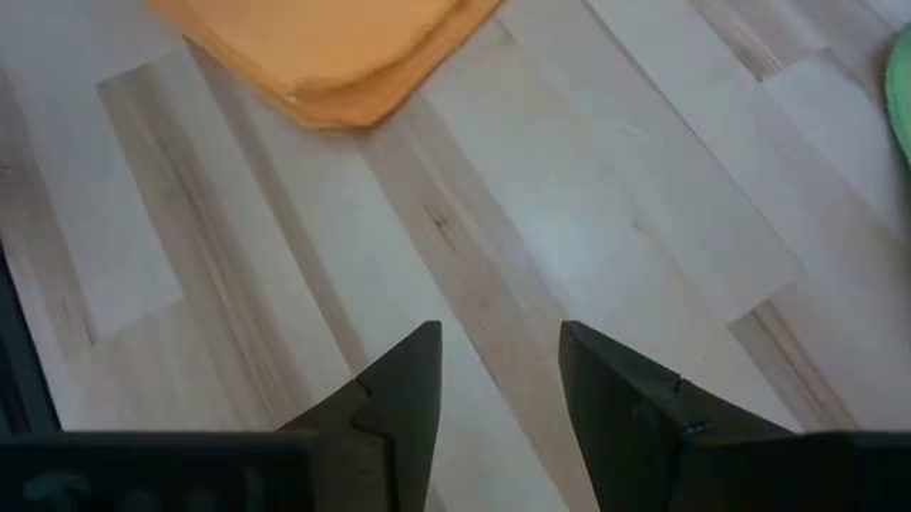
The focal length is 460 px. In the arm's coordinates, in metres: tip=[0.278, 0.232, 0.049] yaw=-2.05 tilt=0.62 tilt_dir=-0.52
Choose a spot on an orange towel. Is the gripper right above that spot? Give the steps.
Orange towel: pixel (336, 76)
Going straight down, the gripper lands at: (480, 353)
Error right in the image ≈ -0.062 m
Error up in the image ≈ 0.120 m
Image right, in the arm's axes = (cos(yaw), sin(yaw)) = (cos(-2.05), sin(-2.05)) = (-0.461, -0.887)
Image up, in the arm's axes = (-sin(yaw), cos(yaw)) = (0.887, -0.461)
Move = error right × image right + error up × image up = -0.062 × (-0.461, -0.887) + 0.120 × (0.887, -0.461) = (0.135, 0.000) m
New position = tip + move = (0.278, 0.232) + (0.135, 0.000) = (0.413, 0.232) m
Length of the move = √(0.135² + 0.000²) = 0.135 m
Lined up (within 0.02 m)? 0.135 ≥ 0.02, so no
